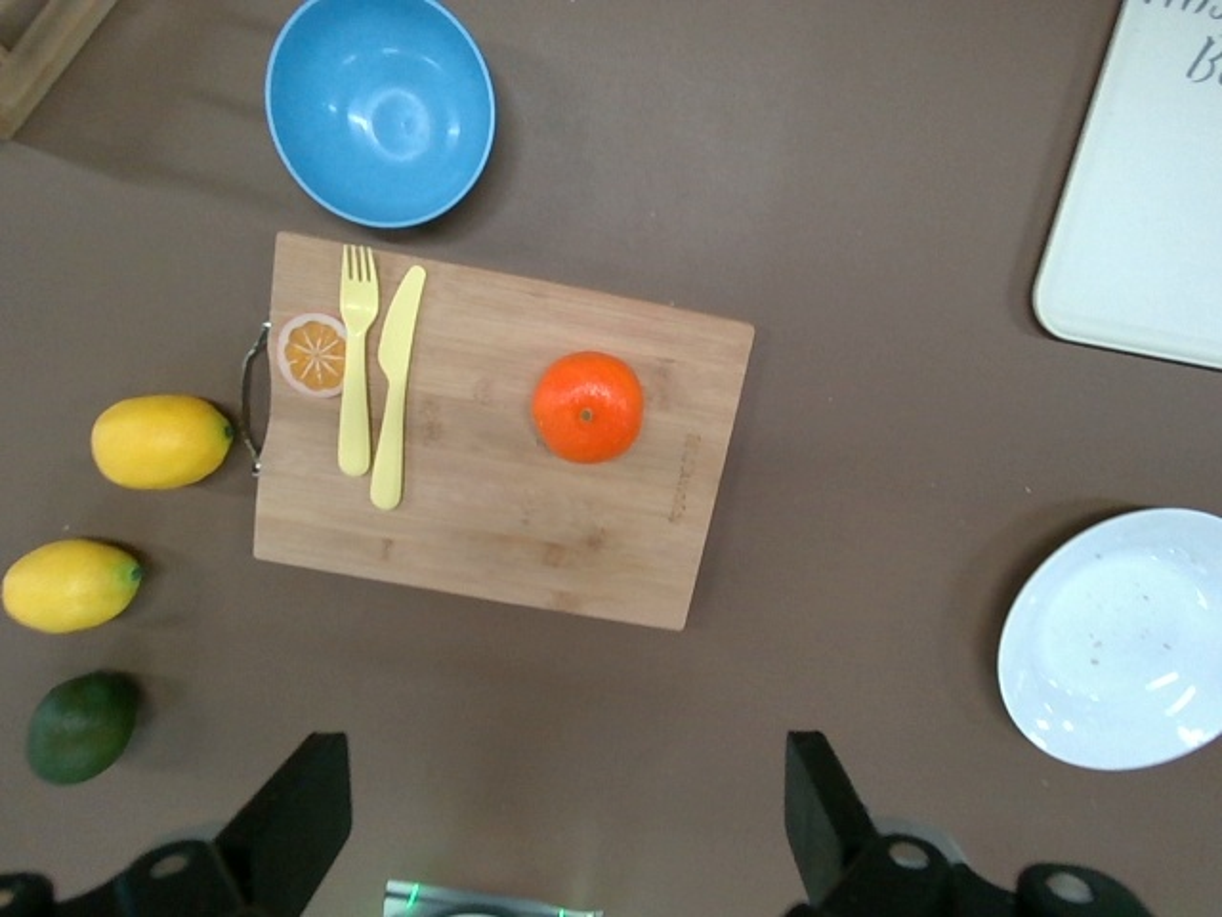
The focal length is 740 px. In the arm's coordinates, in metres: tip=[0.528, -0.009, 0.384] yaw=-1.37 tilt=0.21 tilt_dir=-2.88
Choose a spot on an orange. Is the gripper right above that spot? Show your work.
Orange: at (587, 405)
Where the gripper would land: (593, 417)
Offset right in the picture: about -0.004 m
Offset up in the picture: about 0.007 m
Picture right, in the arm's axes = (cos(yaw), sin(yaw)) = (cos(-1.37), sin(-1.37)) = (0.199, -0.980)
Picture up, in the arm's axes = (-sin(yaw), cos(yaw)) = (0.980, 0.199)
Move = offset right * picture right + offset up * picture up = -0.004 * (0.199, -0.980) + 0.007 * (0.980, 0.199) = (0.006, 0.005) m
Target = tip + move = (0.528, -0.009) + (0.006, 0.005) = (0.534, -0.004) m
Length of the move = sqrt(0.006^2 + 0.005^2) = 0.008 m
Lined up (within 0.02 m)? 0.008 < 0.02, so yes
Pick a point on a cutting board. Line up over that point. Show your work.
Cutting board: at (499, 520)
Where the gripper would land: (593, 417)
Offset right in the picture: about -0.072 m
Offset up in the picture: about -0.090 m
Picture right, in the arm's axes = (cos(yaw), sin(yaw)) = (cos(-1.37), sin(-1.37)) = (0.199, -0.980)
Picture up, in the arm's axes = (-sin(yaw), cos(yaw)) = (0.980, 0.199)
Move = offset right * picture right + offset up * picture up = -0.072 * (0.199, -0.980) + (-0.090) * (0.980, 0.199) = (-0.103, 0.053) m
Target = tip + move = (0.528, -0.009) + (-0.103, 0.053) = (0.425, 0.044) m
Length of the move = sqrt((-0.103)^2 + 0.053^2) = 0.116 m
Already lined up (within 0.02 m)? 0.116 >= 0.02, so no
